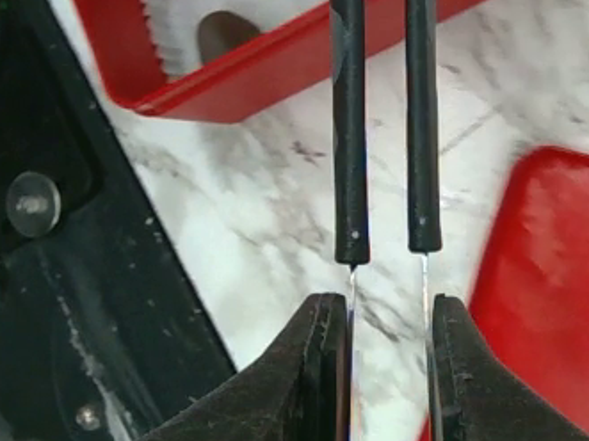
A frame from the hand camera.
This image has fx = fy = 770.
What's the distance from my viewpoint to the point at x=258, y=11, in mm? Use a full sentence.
The distance between the lens and the point at x=258, y=11 is 316 mm.
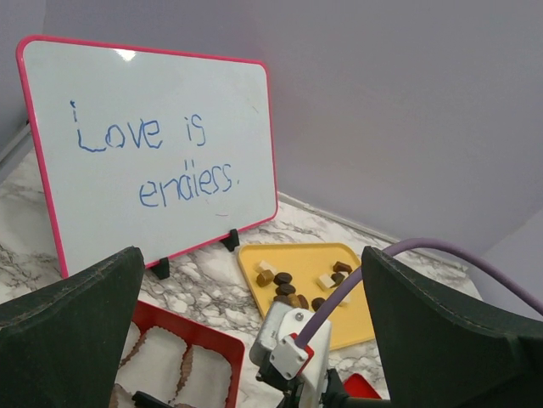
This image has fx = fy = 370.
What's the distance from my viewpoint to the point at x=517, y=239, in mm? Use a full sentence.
The distance between the lens and the point at x=517, y=239 is 994 mm.
